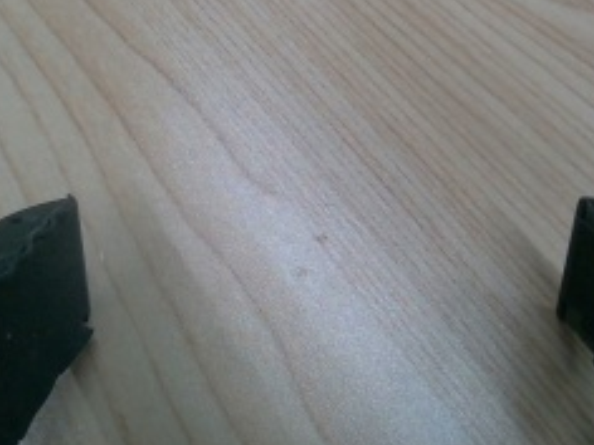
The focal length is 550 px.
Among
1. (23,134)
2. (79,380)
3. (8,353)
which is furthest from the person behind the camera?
(23,134)

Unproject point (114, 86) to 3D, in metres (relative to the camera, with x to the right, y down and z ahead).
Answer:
(-0.041, -0.031, 0.120)

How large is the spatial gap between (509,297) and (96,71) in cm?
9.9

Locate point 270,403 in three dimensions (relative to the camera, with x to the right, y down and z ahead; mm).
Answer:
(-4, 30, 93)

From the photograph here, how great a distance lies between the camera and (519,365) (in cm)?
9.7

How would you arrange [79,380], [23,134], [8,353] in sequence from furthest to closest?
[23,134] → [79,380] → [8,353]

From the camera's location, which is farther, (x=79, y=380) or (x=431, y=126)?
(x=431, y=126)

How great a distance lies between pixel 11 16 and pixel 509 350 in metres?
0.13

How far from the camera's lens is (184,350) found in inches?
3.78

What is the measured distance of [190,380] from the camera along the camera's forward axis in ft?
0.31

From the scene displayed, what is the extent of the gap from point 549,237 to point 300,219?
48 millimetres

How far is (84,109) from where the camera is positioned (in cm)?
11.7

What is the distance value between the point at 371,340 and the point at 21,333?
57 millimetres

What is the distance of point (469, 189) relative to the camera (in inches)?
4.38

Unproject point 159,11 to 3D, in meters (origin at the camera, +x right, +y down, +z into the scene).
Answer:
(-0.033, -0.052, 0.129)

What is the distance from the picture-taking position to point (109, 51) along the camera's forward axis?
12.4cm

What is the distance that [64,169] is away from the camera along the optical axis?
11.0cm

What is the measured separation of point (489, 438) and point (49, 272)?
7.3 cm

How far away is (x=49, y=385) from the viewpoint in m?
0.07

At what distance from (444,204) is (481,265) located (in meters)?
0.01

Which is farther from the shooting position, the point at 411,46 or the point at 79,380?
the point at 411,46

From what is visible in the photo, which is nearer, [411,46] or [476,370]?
[476,370]

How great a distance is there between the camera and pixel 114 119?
116mm
